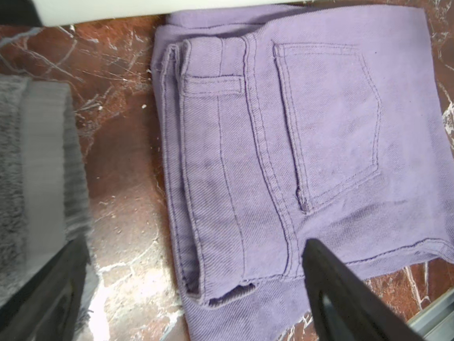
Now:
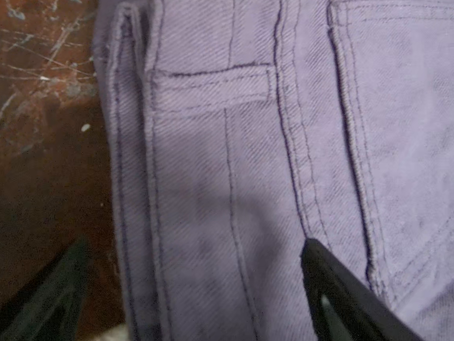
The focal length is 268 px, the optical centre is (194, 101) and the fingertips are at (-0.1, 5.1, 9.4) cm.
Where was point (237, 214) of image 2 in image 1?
[223, 151]
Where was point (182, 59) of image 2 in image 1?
[198, 69]
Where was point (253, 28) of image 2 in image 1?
[232, 57]
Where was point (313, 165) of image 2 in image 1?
[265, 131]
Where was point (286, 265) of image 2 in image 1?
[249, 180]
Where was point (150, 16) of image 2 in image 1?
[184, 50]
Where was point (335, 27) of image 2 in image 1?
[277, 57]
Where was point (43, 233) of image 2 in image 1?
[122, 159]
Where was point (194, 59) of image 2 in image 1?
[203, 70]
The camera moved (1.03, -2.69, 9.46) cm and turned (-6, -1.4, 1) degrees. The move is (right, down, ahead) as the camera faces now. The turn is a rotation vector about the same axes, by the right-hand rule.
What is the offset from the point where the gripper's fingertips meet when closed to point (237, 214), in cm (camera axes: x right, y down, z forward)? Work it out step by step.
In image 1: (223, 151)
Lens distortion: small
Without the rotation = (223, 151) rotated by (6, 1.4, -1) degrees = (230, 122)
Parallax in y = 122 - 214 = -92 px
Pixels from centre = 122 - 101 = 21 px
Depth = (focal length * move down - pixels from centre * move ahead) / parallax = (268 * (-2.69) - 21 * 9.46) / (-92) = (-720.92 - 198.66) / (-92) = -919.58 / (-92) = 10.0 cm
Right of the camera: about 1.6 cm
Down from the camera: about 3.9 cm
From the fingertips = (right, down, depth) - fingertips = (1.6, 3.9, 10.0) - (-0.1, 5.1, 9.4) = (1.7, -1.2, 0.6) cm
Is that point where the fingertips would close? maybe
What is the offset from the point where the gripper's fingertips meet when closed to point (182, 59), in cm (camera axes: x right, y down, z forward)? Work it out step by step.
In image 1: (198, 69)
Lens distortion: small
Without the rotation = (198, 69) rotated by (6, 1.4, -1) degrees = (204, 40)
Parallax in x = 204 - 182 = 22 px
Pixels from centre = 204 - 194 = 10 px
Depth = (focal length * move right - pixels from centre * move ahead) / parallax = (268 * 1.03 - 10 * 9.46) / 22 = (276.04 - 94.6) / 22 = 181.44 / 22 = 8.2 cm
Right of the camera = (x - centre x) * depth / focal length = (182 - 194) * 8.2 / 268 = -0.4 cm
Down from the camera = (y - centre y) * depth / focal length = (59 - 101) * 8.2 / 268 = -1.3 cm
From the fingertips = (right, down, depth) - fingertips = (-0.4, -1.3, 8.2) - (-0.1, 5.1, 9.4) = (-0.3, -6.4, -1.2) cm
Is that point where the fingertips would close? no
